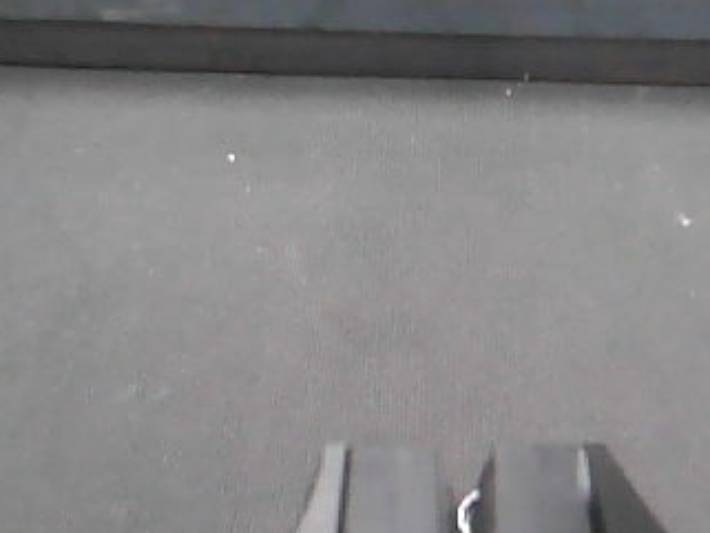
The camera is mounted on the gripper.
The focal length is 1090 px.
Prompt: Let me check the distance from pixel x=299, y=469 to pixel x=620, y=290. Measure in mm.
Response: ~225 millimetres

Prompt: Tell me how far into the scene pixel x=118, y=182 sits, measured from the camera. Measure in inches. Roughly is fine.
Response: The depth is 30 inches.

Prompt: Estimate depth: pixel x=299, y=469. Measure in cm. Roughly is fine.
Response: I'd say 54 centimetres.

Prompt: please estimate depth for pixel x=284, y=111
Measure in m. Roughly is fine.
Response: Somewhere near 0.82 metres.

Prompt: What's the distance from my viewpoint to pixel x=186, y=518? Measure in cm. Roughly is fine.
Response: 52 centimetres or so.

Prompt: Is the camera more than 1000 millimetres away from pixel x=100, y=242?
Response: no

